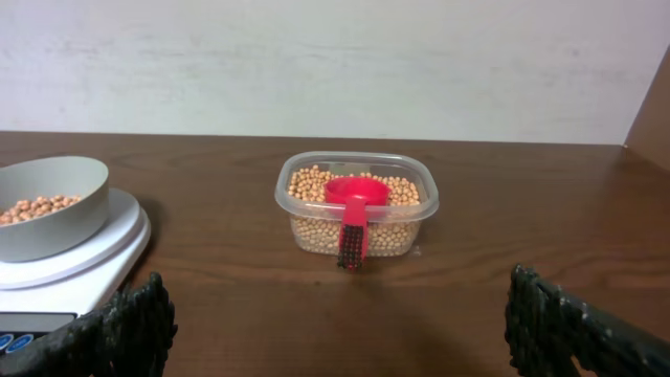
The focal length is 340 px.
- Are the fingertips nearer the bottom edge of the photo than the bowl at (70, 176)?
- Yes.
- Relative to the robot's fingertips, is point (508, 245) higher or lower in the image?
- Higher.
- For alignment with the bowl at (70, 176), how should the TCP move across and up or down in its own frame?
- Left by 26.9 cm and down by 6.3 cm.
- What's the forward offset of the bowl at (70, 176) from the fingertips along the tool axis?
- 24.4 cm.
